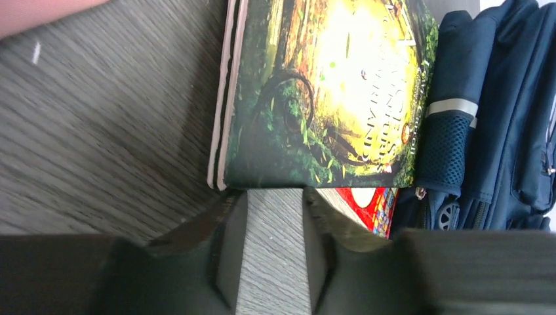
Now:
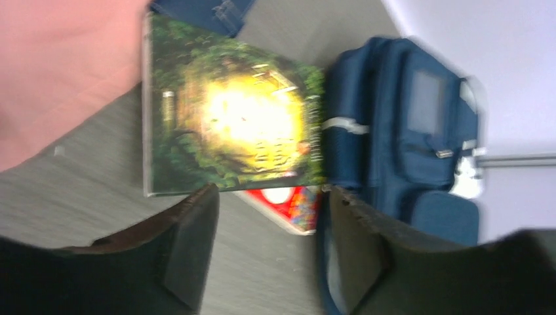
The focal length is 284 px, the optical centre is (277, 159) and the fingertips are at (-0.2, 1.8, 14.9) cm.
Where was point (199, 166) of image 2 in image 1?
[302, 143]
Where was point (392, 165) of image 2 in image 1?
[513, 177]
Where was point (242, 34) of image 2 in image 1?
out of view
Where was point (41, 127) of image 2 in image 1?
out of view
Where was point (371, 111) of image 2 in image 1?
[486, 99]
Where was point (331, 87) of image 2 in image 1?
[449, 55]
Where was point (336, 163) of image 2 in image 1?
[446, 161]
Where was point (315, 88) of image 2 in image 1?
[430, 52]
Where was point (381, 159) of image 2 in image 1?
[505, 168]
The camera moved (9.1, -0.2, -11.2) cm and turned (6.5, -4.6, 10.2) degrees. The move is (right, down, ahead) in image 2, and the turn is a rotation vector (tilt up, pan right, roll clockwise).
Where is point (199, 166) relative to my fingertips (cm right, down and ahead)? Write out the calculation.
Match in image 1: (302, 143)
Lens distortion: small
Without the rotation = (302, 143) rotated by (-6.5, 4.6, -10.2) degrees = (325, 169)
Disparity in x = 325 - 199 = 126 px
Pixels from centre = 325 - 277 = 48 px
Depth = (focal length · move right - pixels from centre · move ahead) / disparity = (284 · 9.1 - 48 · (-11.2)) / 126 = (2584.4 - (-537.6)) / 126 = 3122 / 126 = 24.8 cm
Right of the camera = (x - centre x) · depth / focal length = (199 - 277) · 24.8 / 284 = -6.8 cm
Down from the camera = (y - centre y) · depth / focal length = (166 - 159) · 24.8 / 284 = 0.6 cm
Offset = (right, down, depth) - fingertips = (-6.8, 0.6, 24.8) - (-0.2, 1.8, 14.9) = (-6.6, -1.2, 9.9) cm
Between the fingers? no
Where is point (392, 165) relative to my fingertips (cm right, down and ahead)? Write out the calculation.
Match in image 1: (513, 177)
Lens distortion: small
Without the rotation = (513, 177) rotated by (-6.5, 4.6, -10.2) degrees = (558, 164)
Disparity in x = 558 - 392 = 166 px
Pixels from centre = 558 - 277 = 281 px
Depth = (focal length · move right - pixels from centre · move ahead) / disparity = (284 · 9.1 - 281 · (-11.2)) / 166 = (2584.4 - (-3147.2)) / 166 = 5731.6 / 166 = 34.5 cm
Right of the camera = (x - centre x) · depth / focal length = (392 - 277) · 34.5 / 284 = 14.0 cm
Down from the camera = (y - centre y) · depth / focal length = (165 - 159) · 34.5 / 284 = 0.7 cm
Offset = (right, down, depth) - fingertips = (14.0, 0.7, 34.5) - (-0.2, 1.8, 14.9) = (14.2, -1.1, 19.6) cm
Between the fingers? no
